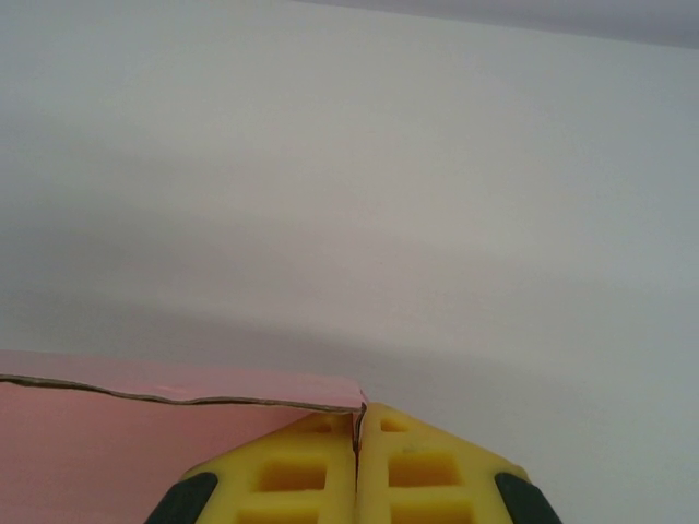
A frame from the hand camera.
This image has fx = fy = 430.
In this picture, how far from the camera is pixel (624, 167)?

31.7 cm

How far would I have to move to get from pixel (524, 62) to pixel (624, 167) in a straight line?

15.8 cm

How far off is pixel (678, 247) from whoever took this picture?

27.0 cm

